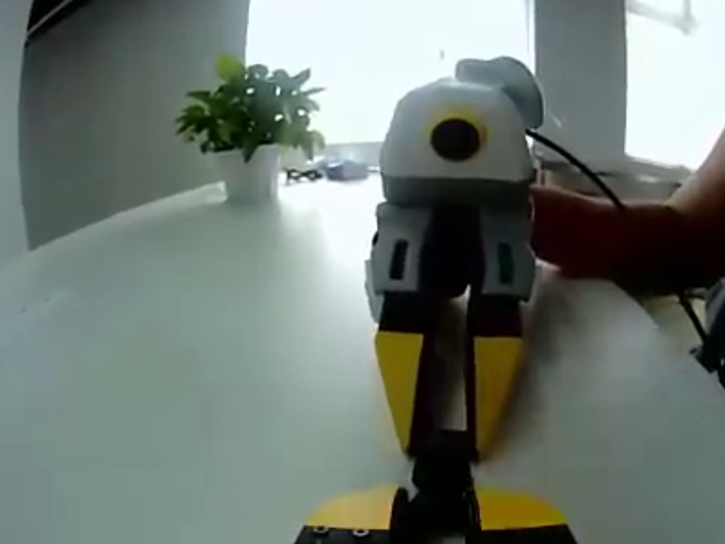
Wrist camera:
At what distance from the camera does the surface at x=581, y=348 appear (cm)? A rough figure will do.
20 centimeters

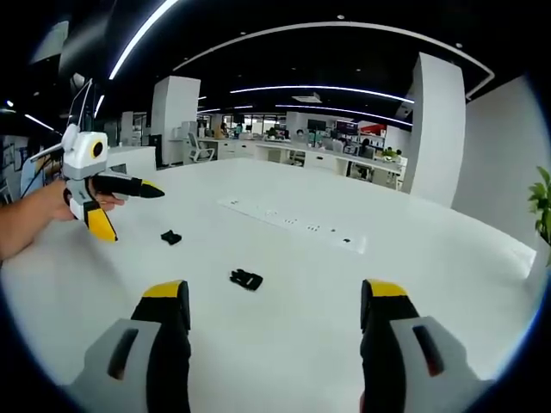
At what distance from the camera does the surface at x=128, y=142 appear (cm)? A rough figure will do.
373 centimeters

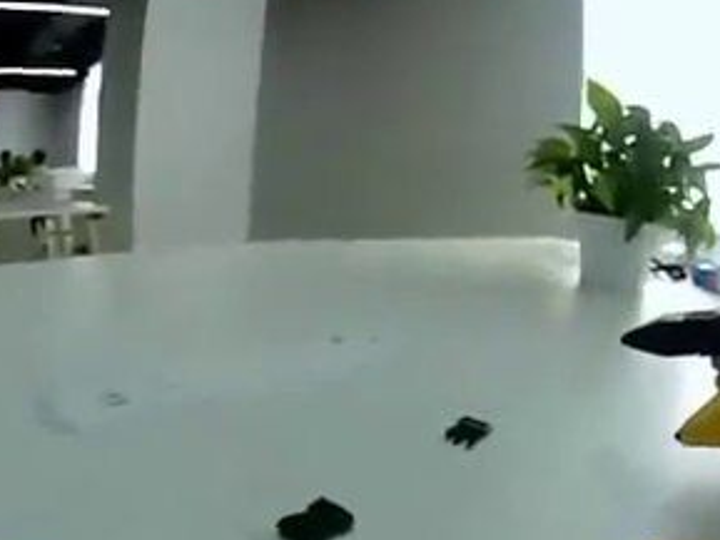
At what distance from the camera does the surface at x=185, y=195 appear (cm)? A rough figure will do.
245 centimeters

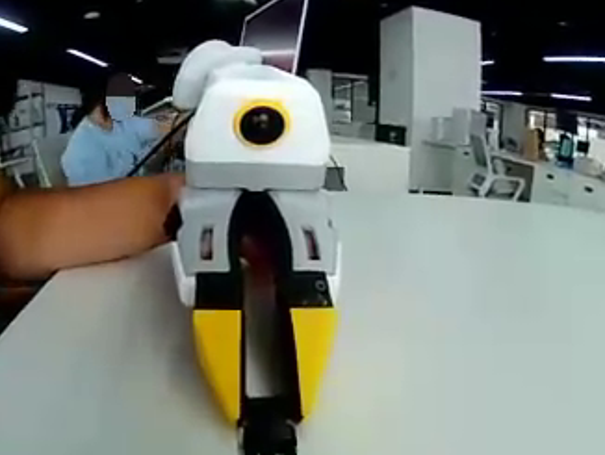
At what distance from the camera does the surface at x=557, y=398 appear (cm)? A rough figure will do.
16 centimeters

